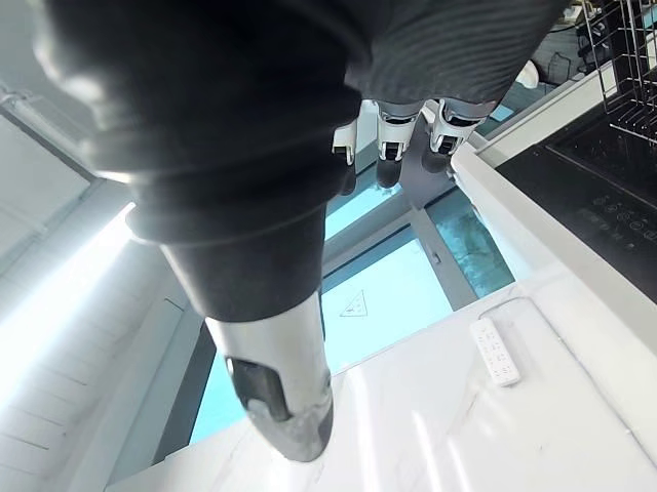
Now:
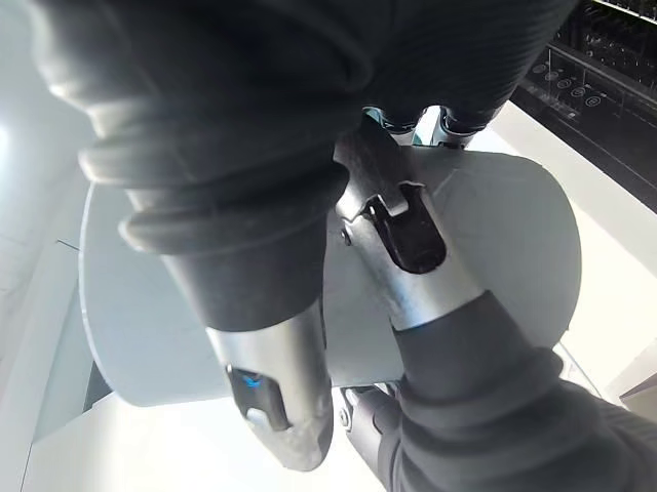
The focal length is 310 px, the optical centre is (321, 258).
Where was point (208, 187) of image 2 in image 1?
on the gripper
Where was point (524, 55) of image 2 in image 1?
on the gripper
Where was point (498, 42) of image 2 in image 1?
on the gripper
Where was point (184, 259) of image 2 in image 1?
on the gripper
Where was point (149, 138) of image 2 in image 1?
on the gripper
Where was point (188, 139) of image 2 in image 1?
on the gripper
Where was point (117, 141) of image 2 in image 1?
on the gripper
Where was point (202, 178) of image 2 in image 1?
on the gripper
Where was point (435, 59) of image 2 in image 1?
on the gripper
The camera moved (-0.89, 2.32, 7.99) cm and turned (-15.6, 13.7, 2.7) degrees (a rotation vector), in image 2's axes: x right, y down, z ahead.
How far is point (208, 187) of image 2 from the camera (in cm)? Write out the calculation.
In image 1: it moves with the camera, so can't triangulate
Depth by eye ≈ 5.2 cm
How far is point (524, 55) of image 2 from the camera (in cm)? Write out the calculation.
In image 1: it moves with the camera, so can't triangulate
Depth by eye ≈ 5.5 cm
